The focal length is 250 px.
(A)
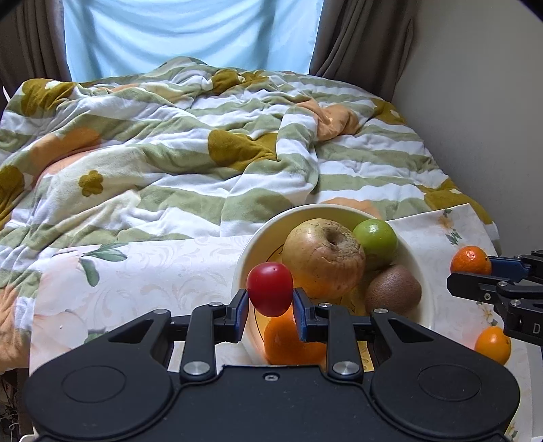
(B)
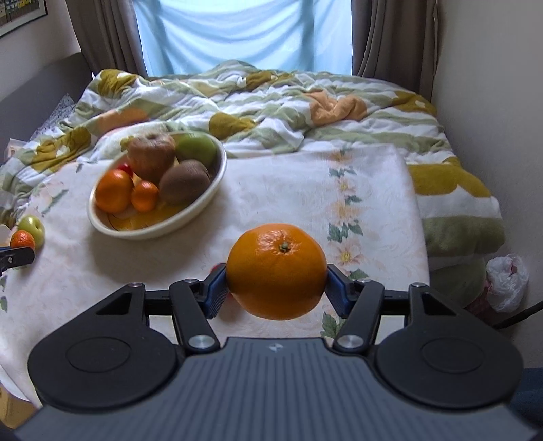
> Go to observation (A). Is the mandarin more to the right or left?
right
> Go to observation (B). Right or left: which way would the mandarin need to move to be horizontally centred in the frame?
right
